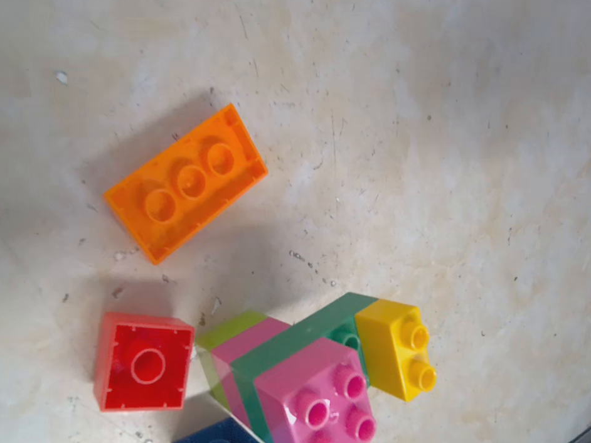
Question: Counting the orange brick near 189,183 and the yellow brick near 394,335, how many lie further left in the image than the yellow brick near 394,335: none or one?
Answer: One

Question: Which way should I slide the picture under the crop box to centre the yellow brick near 394,335, left or right?
Answer: Left

Question: If a caption for this image read 'the orange brick near 189,183 is on the right, the pink square brick near 314,389 is on the left', would the caption contain an error?
Answer: Yes

